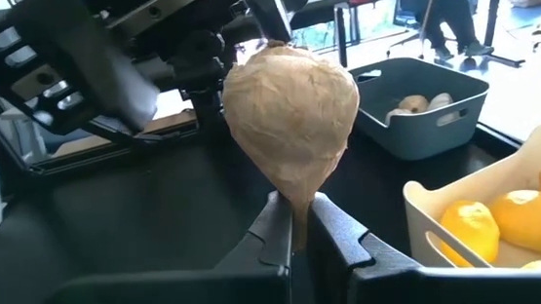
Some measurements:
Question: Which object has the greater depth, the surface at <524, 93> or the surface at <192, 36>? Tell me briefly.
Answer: The surface at <524, 93>, by depth.

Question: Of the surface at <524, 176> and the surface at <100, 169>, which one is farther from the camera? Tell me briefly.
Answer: The surface at <100, 169> sits farther back.

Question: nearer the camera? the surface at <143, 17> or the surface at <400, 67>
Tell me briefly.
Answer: The surface at <143, 17> is nearer the lens.

